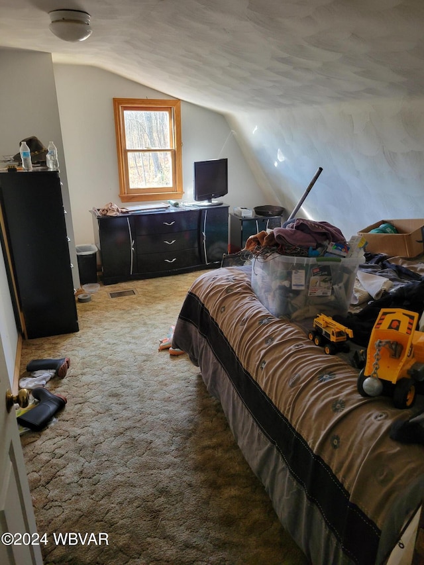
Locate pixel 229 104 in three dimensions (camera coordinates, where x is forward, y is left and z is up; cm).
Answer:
(386, -18, 178)

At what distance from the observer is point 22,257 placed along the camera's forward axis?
2980 mm

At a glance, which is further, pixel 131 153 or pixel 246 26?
pixel 131 153

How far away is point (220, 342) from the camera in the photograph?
2.09 m

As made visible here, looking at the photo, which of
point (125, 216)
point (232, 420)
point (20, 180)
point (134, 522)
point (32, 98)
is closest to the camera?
point (134, 522)

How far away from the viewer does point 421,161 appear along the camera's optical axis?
234 centimetres

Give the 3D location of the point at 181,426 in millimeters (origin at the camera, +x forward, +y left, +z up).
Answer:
(2176, 170, -814)

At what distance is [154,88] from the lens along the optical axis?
4402 millimetres

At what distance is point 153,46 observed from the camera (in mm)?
2611

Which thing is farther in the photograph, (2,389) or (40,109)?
(40,109)

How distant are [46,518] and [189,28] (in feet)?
7.99

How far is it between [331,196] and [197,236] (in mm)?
1678

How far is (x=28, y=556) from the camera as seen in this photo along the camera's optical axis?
1119mm

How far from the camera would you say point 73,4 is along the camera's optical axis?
192cm

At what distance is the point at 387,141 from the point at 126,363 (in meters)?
2.31

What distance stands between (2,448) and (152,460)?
44.0 inches

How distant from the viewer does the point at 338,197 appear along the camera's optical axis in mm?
3512

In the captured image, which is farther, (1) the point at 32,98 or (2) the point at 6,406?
(1) the point at 32,98

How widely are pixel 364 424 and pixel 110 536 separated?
1135 millimetres

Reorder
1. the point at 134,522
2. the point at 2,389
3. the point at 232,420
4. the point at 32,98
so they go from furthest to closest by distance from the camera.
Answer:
1. the point at 32,98
2. the point at 232,420
3. the point at 134,522
4. the point at 2,389

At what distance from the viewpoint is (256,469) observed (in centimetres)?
165

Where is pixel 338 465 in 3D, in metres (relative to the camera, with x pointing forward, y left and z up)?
(1.16, -0.38, -0.55)

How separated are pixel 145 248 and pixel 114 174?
38.7 inches
